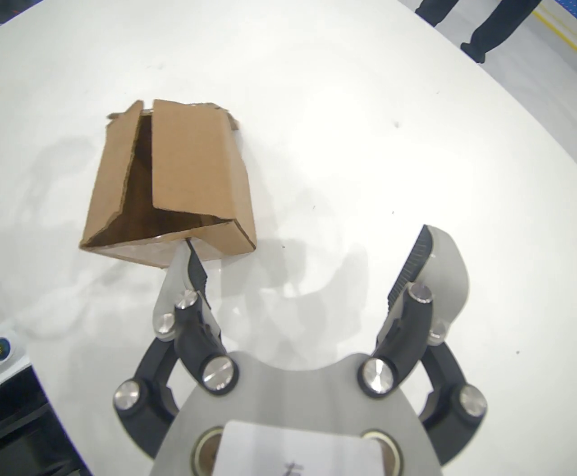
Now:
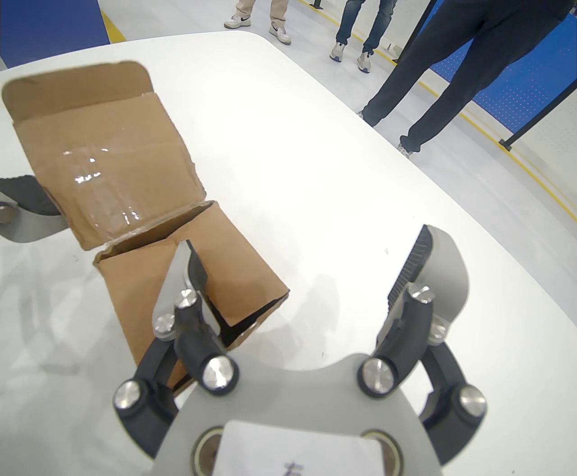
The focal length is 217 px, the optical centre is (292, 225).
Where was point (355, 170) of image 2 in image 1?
[369, 41]
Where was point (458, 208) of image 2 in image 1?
[496, 83]
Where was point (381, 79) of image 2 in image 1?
out of view
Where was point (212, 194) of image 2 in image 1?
[212, 72]
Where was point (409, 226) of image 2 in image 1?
[428, 97]
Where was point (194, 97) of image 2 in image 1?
out of view
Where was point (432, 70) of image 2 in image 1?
out of view
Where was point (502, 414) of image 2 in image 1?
[509, 288]
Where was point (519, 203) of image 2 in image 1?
out of view
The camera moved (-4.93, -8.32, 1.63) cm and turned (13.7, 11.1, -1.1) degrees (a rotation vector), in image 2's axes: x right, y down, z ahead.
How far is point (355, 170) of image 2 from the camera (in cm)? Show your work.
In image 1: (369, 41)
Lens distortion: too large to triangulate
Estimated depth ≈ 31.9 cm
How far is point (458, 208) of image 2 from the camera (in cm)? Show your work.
In image 1: (496, 83)
Lens distortion: too large to triangulate
Estimated depth ≈ 33.9 cm
